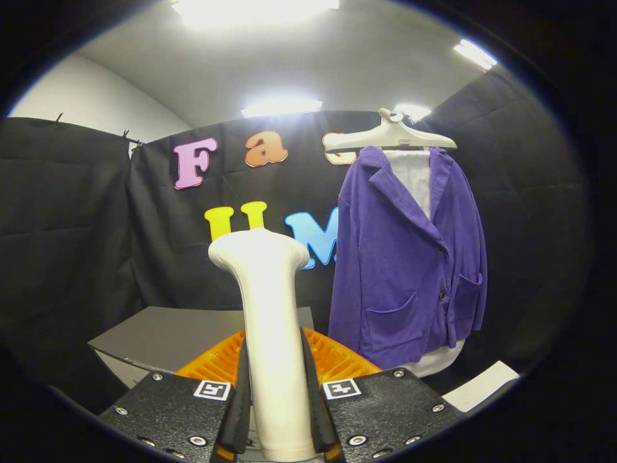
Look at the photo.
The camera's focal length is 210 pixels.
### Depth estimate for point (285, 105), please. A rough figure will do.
Point (285, 105) sits about 275 cm away.

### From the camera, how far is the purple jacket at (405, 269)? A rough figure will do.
About 41 cm.

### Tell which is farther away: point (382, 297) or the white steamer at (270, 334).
It would be point (382, 297).

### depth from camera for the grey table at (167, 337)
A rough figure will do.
Around 32 cm.

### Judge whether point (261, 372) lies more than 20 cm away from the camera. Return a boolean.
false

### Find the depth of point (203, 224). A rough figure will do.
It's about 95 cm away.

